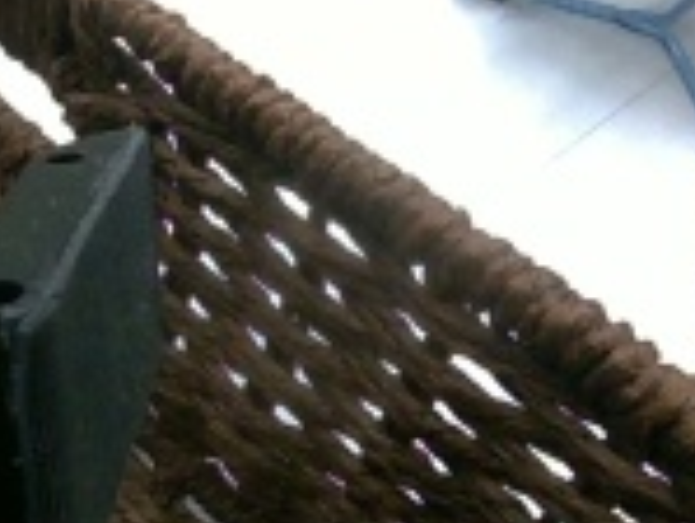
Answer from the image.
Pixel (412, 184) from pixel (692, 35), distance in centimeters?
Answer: 27.9 centimeters
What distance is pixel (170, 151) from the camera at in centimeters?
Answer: 17.5 centimeters
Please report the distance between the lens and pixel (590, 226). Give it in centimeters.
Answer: 30.8 centimeters
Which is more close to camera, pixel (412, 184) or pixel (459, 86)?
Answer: Pixel (412, 184)
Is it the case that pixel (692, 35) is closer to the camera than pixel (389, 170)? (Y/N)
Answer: N
